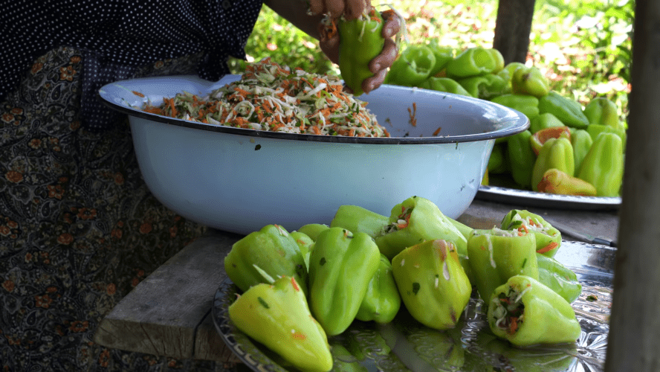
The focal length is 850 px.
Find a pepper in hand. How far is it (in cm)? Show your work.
Pixel: (360, 47)
Edge pixels: (353, 94), (370, 7)
Size in the image = √((370 − 353)² + (94 − 7)²) = 89 px
True size ≈ 10.9 cm
Distance = focal length × true size / size in the image = 850 × 10.9 / 89 = 104.1 cm
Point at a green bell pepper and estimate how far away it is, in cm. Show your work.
Pixel: (340, 276)
Edge pixels: (328, 335), (350, 231)
Size in the image = √((350 − 328)² + (335 − 231)²) = 106 px
True size ≈ 9.4 cm
Distance = focal length × true size / size in the image = 850 × 9.4 / 106 = 75.4 cm
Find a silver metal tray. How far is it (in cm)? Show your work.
Pixel: (546, 199)
Edge pixels: (476, 193), (619, 205)
Size in the image = √((619 − 476)² + (205 − 193)²) = 144 px
True size ≈ 19.4 cm
Distance = focal length × true size / size in the image = 850 × 19.4 / 144 = 114.5 cm
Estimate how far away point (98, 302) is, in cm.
120.5
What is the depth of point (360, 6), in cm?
103.0
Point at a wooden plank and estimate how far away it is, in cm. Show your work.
Pixel: (170, 302)
Edge pixels: (118, 348), (237, 235)
Size in the image = √((237 − 118)² + (348 − 235)²) = 164 px
True size ≈ 15.8 cm
Distance = focal length × true size / size in the image = 850 × 15.8 / 164 = 81.9 cm
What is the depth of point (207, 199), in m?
0.931
